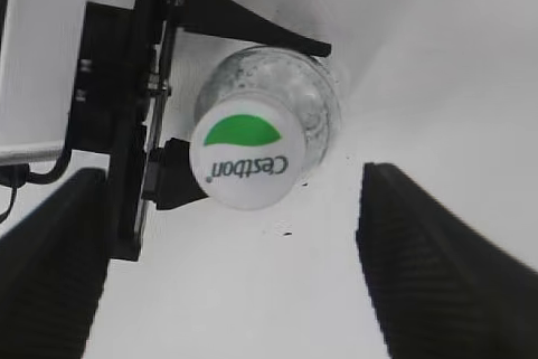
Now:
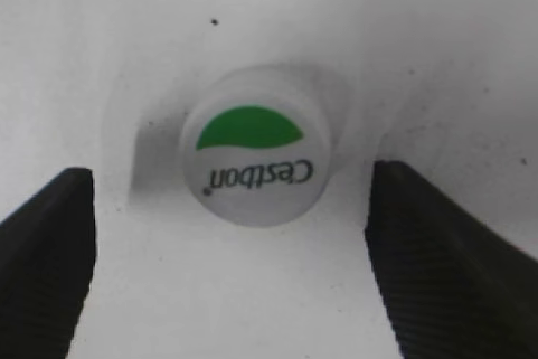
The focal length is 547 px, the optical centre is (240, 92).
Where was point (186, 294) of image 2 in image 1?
out of view
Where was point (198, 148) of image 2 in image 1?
moved
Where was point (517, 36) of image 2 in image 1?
out of view
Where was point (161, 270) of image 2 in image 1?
out of view
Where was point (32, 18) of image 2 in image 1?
out of view
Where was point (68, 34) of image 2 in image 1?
out of view
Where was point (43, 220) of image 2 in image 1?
on the gripper
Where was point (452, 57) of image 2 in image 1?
out of view
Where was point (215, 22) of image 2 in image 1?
out of view
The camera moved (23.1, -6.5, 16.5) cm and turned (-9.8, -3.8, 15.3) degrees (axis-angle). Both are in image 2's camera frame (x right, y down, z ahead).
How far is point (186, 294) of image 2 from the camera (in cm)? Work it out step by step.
Same point in image 1: out of view, so can't triangulate
Depth by eye ≈ 13.3 cm
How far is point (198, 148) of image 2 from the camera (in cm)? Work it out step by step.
Same point in image 1: it moved, so can't triangulate
Depth by eye ≈ 11.2 cm
